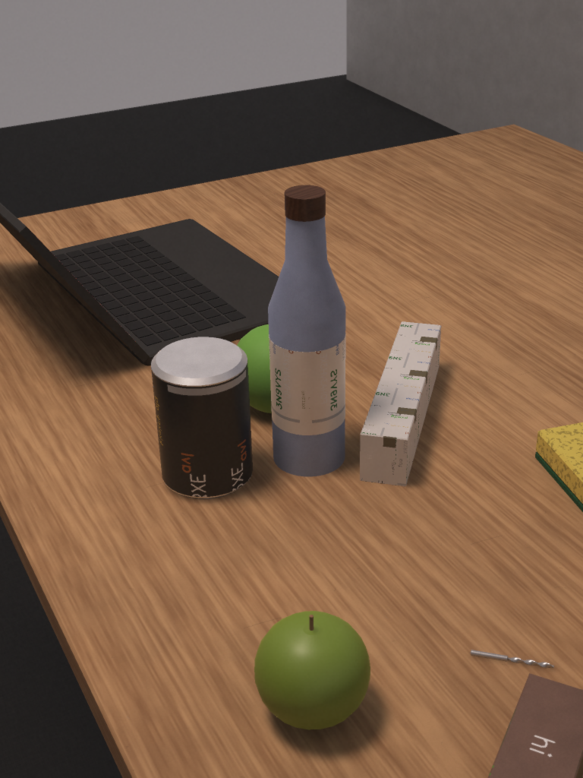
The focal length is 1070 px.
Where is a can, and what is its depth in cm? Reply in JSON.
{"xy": [203, 416], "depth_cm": 80.4}
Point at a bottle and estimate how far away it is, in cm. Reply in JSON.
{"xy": [307, 345], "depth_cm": 81.0}
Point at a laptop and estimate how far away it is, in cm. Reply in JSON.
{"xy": [159, 283], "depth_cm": 117.0}
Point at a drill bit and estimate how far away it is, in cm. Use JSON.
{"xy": [507, 658], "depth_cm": 68.7}
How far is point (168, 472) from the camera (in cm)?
84.6
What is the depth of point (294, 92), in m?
5.30
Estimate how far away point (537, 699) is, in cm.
61.0
